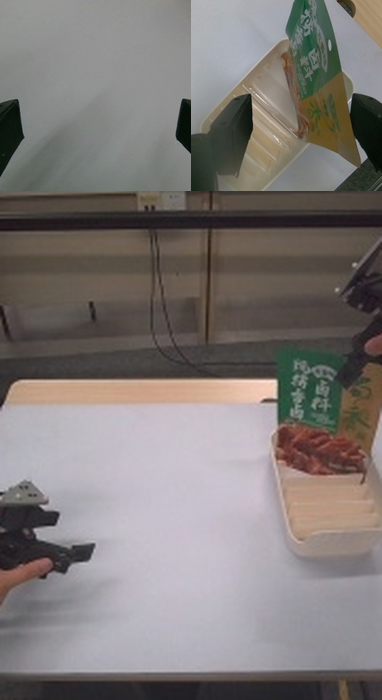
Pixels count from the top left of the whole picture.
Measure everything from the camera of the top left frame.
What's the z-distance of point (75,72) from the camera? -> Around 0.176 metres
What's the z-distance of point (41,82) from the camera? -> Around 0.161 metres
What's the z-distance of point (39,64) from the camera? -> Around 0.171 metres
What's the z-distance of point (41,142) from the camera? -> Around 0.135 metres
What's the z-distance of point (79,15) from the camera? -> Around 0.219 metres
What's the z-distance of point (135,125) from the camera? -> Around 0.162 metres
